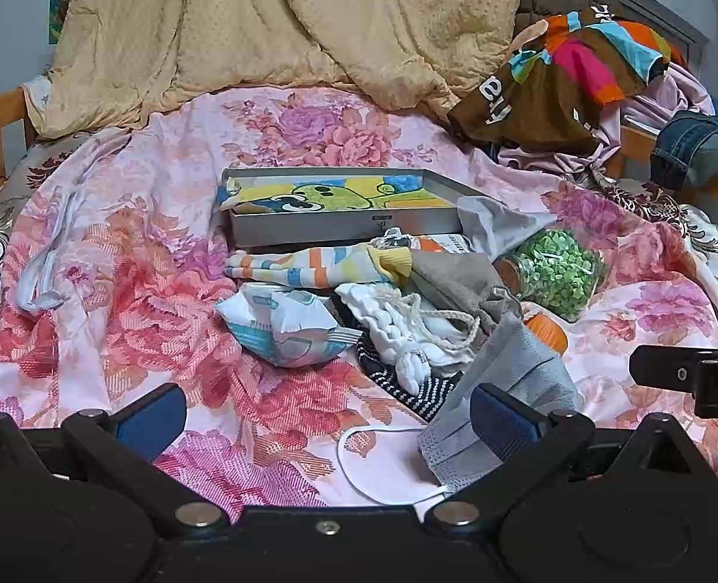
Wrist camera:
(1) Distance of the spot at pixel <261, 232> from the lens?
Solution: Approximately 46.7 centimetres
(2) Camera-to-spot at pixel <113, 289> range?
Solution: Approximately 27.9 centimetres
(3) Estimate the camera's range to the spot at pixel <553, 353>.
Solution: Approximately 21.4 centimetres
